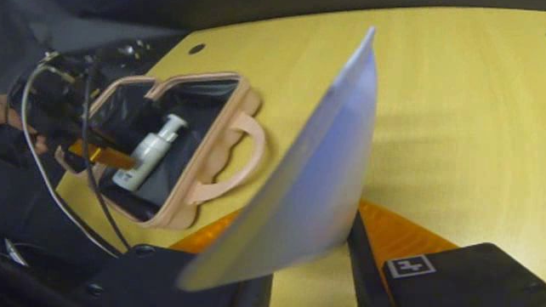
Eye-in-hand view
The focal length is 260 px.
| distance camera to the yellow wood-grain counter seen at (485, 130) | 0.224 metres |
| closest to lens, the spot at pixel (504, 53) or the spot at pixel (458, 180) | the spot at pixel (458, 180) |
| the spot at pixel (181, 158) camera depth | 0.387 metres |
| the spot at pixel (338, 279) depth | 0.211 metres |
